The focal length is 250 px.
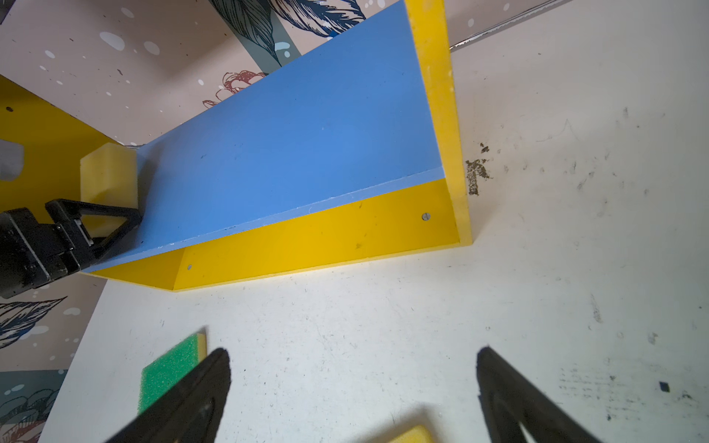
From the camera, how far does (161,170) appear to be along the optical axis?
1.145 ft

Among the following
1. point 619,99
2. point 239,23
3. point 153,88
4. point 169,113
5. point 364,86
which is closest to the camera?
point 364,86

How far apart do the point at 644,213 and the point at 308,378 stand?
14.19 inches

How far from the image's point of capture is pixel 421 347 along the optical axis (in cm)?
25.1

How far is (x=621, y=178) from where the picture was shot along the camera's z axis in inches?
9.18

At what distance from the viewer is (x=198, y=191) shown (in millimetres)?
281

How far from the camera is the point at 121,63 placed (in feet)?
1.540

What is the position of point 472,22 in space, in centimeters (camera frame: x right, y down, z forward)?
(18.9, -29.0, 39.5)

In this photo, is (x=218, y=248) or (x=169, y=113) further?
(x=169, y=113)

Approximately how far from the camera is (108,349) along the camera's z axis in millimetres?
485

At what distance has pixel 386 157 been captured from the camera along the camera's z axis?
0.180 metres

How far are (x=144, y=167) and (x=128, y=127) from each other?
33.3 centimetres

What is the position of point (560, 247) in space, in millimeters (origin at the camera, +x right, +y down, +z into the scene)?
(193, 27, 233)

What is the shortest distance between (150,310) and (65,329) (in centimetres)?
30.3

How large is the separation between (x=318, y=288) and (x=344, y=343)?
73 millimetres

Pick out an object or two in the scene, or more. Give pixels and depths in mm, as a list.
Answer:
- bench (537, 268): 234 mm

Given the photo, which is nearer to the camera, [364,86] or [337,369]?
[364,86]

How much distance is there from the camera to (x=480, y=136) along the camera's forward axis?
0.314 meters
